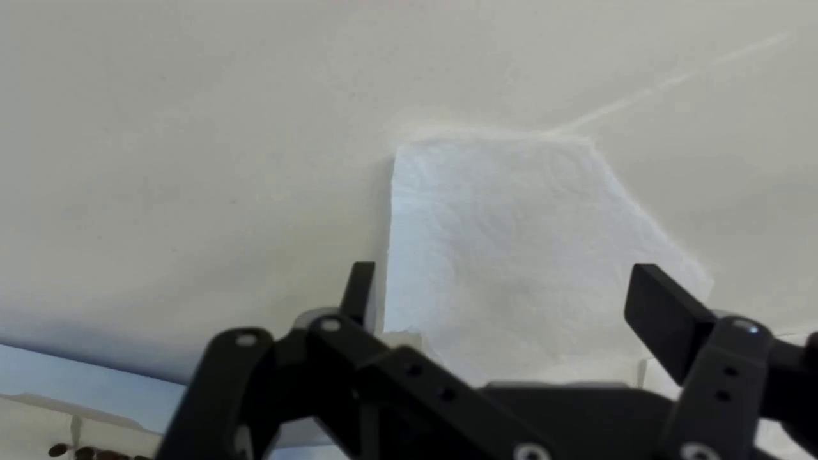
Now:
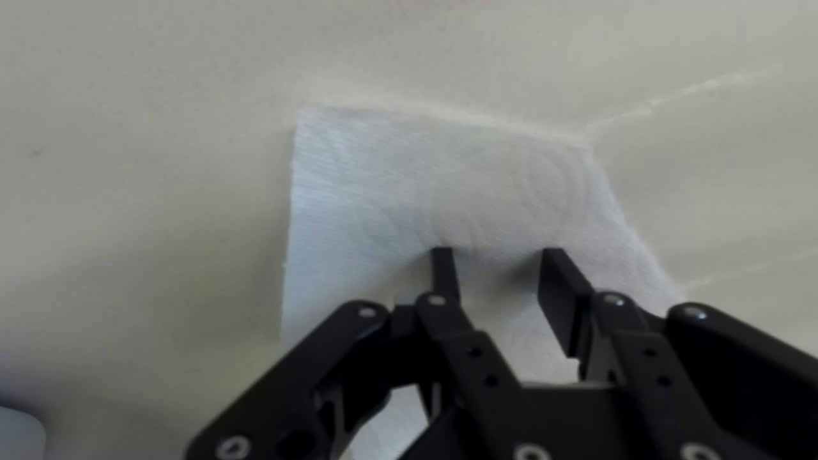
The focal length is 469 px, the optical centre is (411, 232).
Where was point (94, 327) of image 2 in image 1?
[256, 312]
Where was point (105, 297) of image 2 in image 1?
[264, 289]
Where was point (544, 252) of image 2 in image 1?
moved
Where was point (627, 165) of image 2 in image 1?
[623, 153]
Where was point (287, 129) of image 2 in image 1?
[387, 158]
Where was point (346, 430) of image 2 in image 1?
on the gripper
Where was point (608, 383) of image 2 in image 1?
on the gripper
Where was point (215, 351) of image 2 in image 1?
hidden
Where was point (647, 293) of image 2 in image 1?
[651, 243]
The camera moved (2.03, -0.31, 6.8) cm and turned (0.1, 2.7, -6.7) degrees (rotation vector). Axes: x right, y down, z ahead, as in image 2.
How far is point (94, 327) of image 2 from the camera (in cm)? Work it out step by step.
Same point in image 1: (256, 312)
Lens distortion: small
Corrected for the turn = (256, 312) rotated by (-0.1, -2.7, 6.7) degrees = (223, 294)
Disparity in x = 223 − 94 = 129 px
Pixels from centre = 223 − 411 = -188 px
Depth = (focal length × move right − pixels from centre × move ahead) / disparity = (469 × 2.03 − (-188) × 6.8) / 129 = (952.07 − (-1278.4)) / 129 = 2230.47 / 129 = 17.3 cm
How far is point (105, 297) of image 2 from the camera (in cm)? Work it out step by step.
Same point in image 1: (264, 289)
Lens distortion: small
Corrected for the turn = (264, 289) rotated by (-0.1, -2.7, 6.7) degrees = (234, 272)
Disparity in x = 234 − 105 = 129 px
Pixels from centre = 234 − 411 = -177 px
Depth = (focal length × move right − pixels from centre × move ahead) / disparity = (469 × 2.03 − (-177) × 6.8) / 129 = (952.07 − (-1203.6)) / 129 = 2155.67 / 129 = 16.7 cm
